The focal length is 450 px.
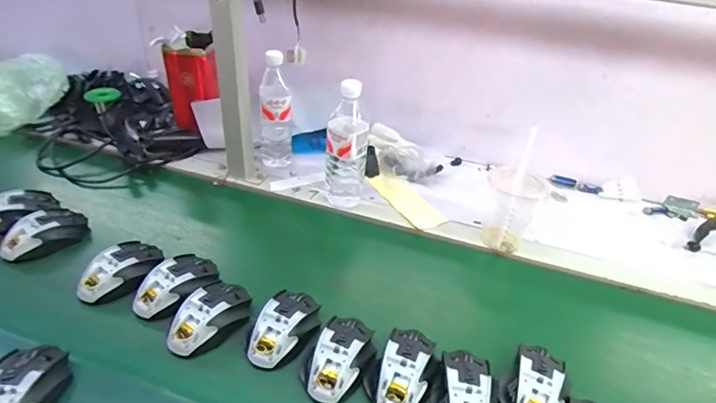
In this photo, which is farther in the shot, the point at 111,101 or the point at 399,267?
the point at 111,101

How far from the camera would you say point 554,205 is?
893 millimetres

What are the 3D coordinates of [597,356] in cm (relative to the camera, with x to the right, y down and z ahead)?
(34.3, 22.3, 64.5)

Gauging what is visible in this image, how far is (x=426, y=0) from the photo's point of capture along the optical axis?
877 millimetres

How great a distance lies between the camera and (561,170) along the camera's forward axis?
96.2 centimetres

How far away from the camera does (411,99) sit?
0.99 meters

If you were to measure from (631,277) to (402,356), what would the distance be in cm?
44.1

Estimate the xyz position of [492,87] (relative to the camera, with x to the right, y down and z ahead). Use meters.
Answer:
(0.276, -0.234, 0.918)

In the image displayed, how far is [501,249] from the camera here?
76.2 cm

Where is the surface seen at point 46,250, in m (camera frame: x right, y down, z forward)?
(-0.464, 0.073, 0.668)

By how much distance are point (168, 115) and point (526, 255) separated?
834mm

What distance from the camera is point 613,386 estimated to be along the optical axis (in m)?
0.60

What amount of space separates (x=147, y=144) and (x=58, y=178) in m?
0.17

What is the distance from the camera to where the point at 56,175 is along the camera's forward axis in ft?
2.81

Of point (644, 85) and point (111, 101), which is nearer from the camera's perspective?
point (644, 85)

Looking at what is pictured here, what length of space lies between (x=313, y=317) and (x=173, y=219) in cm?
34.6

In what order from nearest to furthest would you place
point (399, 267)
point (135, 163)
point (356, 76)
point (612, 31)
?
1. point (399, 267)
2. point (612, 31)
3. point (135, 163)
4. point (356, 76)

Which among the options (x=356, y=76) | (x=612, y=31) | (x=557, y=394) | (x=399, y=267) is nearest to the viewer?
(x=557, y=394)

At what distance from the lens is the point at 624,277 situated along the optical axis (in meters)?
0.73

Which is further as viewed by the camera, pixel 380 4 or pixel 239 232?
pixel 380 4

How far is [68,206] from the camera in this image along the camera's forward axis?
2.540ft

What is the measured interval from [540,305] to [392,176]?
1.205 feet

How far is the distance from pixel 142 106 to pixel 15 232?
1.471ft
